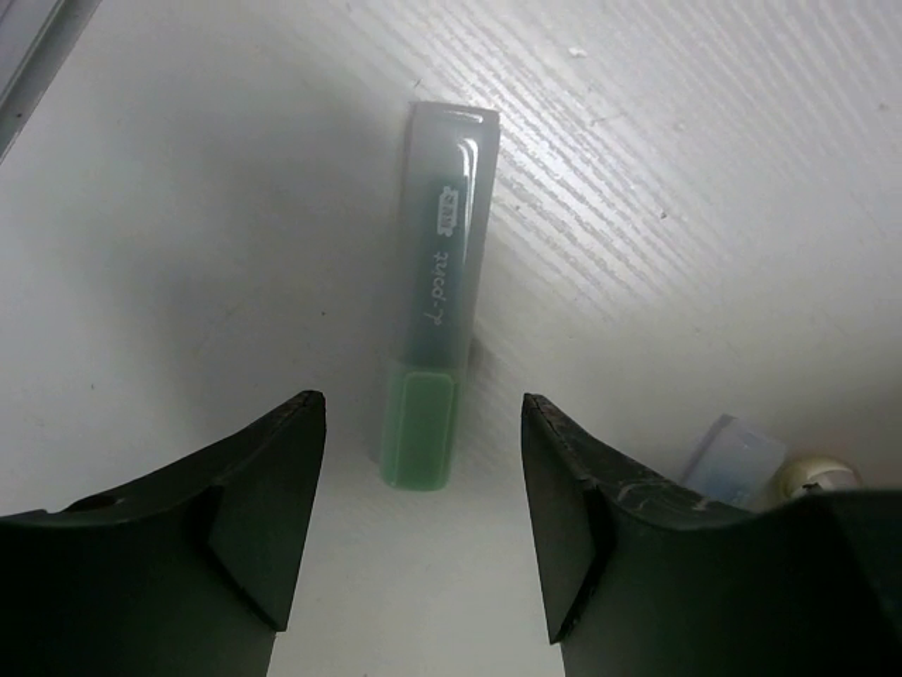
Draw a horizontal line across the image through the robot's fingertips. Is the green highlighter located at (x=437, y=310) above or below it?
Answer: Above
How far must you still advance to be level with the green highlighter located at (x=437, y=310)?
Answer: 1.0 in
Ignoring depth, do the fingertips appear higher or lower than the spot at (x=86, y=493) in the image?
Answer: Higher
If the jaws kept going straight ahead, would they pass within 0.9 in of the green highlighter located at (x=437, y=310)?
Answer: Yes
